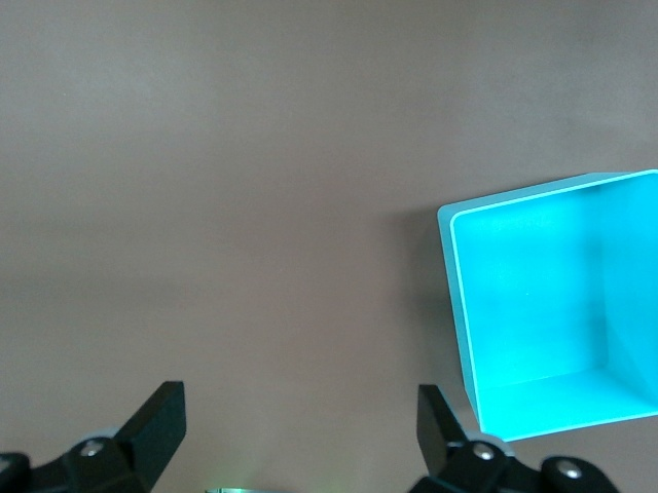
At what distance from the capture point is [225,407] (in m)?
0.635

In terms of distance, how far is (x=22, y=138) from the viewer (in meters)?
0.532

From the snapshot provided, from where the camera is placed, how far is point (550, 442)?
64.4cm

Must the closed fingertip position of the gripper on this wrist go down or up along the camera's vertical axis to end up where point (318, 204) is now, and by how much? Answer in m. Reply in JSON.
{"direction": "up", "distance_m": 0.119}

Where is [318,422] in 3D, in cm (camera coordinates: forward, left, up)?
(64.0, 2.2, -28.2)

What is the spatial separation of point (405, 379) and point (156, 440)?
540 millimetres

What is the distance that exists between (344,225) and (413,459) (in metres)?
0.413

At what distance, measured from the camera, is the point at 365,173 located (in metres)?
0.539

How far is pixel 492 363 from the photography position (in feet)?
1.977

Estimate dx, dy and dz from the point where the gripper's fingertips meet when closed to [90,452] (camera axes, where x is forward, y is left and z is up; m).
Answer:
(-0.061, 0.052, 0.007)

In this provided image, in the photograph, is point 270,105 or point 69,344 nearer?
point 270,105

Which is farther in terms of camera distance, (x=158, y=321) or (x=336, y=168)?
(x=158, y=321)

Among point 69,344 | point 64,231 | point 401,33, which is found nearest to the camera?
point 401,33

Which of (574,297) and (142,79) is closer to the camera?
(142,79)

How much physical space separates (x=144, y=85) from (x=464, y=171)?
436 millimetres

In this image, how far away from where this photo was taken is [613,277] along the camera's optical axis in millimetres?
552

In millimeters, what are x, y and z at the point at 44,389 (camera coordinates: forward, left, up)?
(631, 460, -227)

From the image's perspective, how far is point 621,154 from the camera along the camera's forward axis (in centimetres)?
52.7

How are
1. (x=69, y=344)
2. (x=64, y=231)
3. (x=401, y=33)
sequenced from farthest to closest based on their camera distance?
(x=69, y=344) → (x=64, y=231) → (x=401, y=33)

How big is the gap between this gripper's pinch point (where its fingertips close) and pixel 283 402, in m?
0.507

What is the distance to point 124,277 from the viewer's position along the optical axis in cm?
58.1

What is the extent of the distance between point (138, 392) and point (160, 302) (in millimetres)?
165

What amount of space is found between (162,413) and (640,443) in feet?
2.627

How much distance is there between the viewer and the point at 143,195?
0.550m

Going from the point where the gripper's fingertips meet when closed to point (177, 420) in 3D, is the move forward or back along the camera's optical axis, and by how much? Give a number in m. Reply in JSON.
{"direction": "back", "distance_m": 0.021}

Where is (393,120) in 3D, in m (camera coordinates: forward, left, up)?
(0.521, -0.081, 0.167)

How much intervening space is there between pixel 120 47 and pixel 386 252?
0.438 metres
